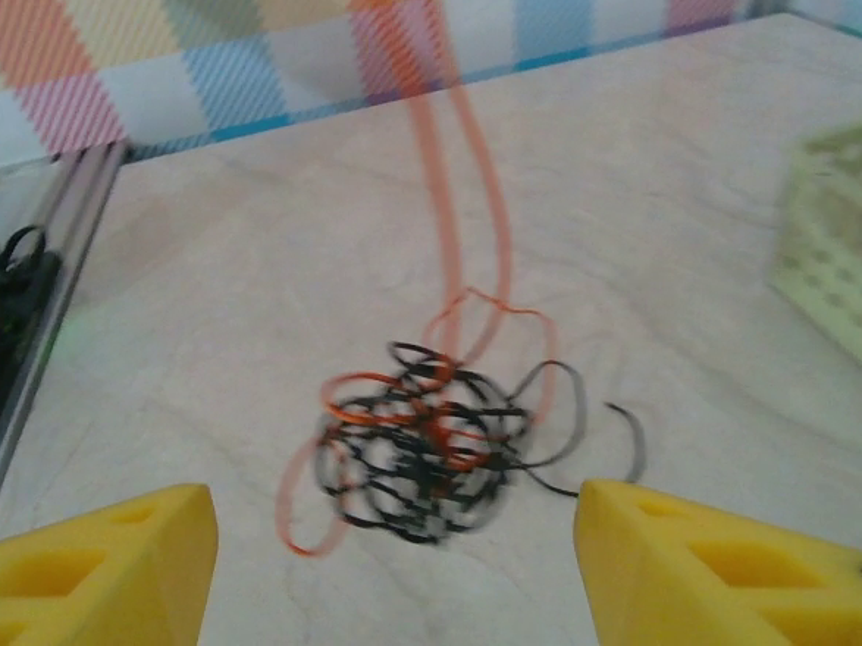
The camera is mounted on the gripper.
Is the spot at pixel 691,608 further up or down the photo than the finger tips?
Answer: In the photo, the spot at pixel 691,608 appears further down.
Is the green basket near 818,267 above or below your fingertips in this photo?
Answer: The green basket near 818,267 appears above the fingertips in the photo.
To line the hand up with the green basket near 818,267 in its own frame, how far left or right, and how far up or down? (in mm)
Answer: Shift 204 millimeters to the right and 36 millimeters down.
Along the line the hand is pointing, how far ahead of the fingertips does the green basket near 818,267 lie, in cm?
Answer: About 18.3 centimeters along the axis.
